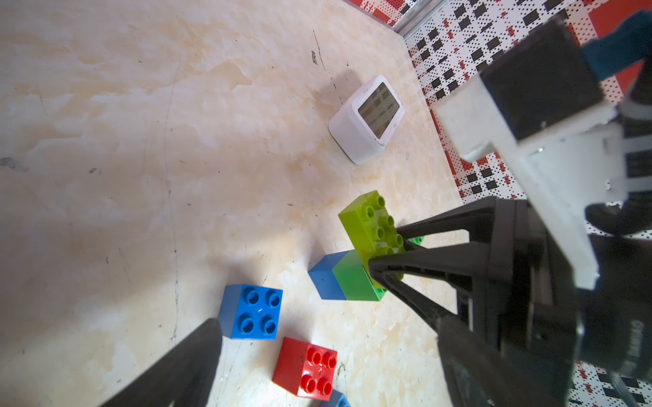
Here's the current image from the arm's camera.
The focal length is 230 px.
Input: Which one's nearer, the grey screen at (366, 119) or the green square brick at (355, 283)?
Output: The green square brick.
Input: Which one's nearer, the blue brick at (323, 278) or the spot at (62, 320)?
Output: The spot at (62, 320).
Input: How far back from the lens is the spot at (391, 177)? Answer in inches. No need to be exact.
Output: ~15 in.
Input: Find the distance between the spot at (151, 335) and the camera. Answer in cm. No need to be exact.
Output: ~15 cm.
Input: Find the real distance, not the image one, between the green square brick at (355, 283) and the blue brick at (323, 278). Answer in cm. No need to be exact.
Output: ~4 cm.
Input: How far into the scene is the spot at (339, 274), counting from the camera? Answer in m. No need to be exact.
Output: ~0.21 m.
